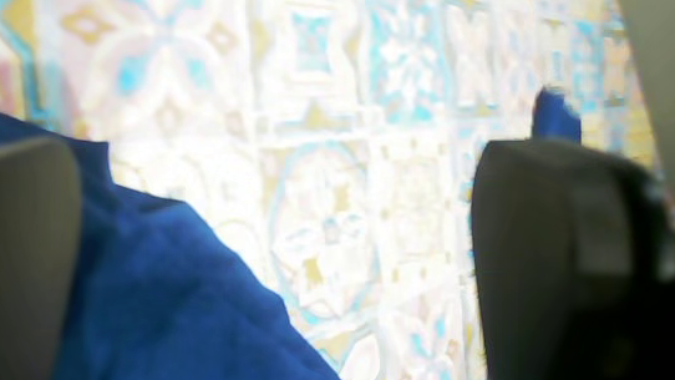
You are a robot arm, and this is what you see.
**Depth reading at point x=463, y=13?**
Approximately 453mm

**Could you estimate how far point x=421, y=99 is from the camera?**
Approximately 398mm

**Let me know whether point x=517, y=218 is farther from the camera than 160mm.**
No

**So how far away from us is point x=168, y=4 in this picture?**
Approximately 247mm

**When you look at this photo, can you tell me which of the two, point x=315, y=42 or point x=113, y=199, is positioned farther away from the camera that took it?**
Point x=315, y=42

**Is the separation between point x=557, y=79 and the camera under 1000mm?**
Yes

